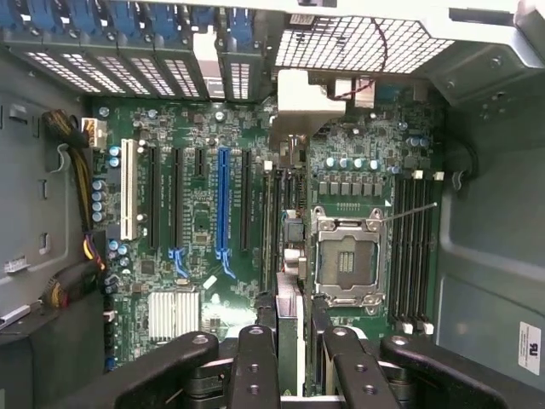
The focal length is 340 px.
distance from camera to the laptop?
This photo doesn't show any laptop.
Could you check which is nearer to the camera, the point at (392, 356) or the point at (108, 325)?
the point at (392, 356)
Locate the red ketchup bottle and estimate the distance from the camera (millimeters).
There isn't a red ketchup bottle in this view.
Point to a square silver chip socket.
(346, 259)
